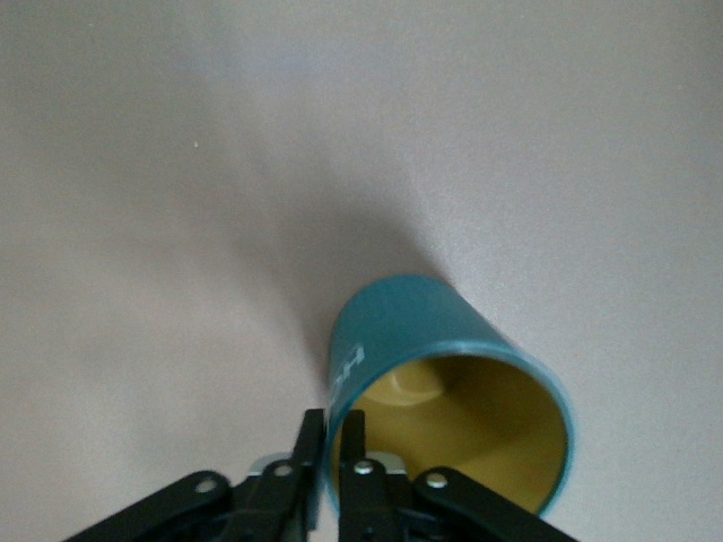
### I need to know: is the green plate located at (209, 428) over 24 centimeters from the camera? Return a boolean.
Can't see any green plate

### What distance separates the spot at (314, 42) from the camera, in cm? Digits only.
19.2

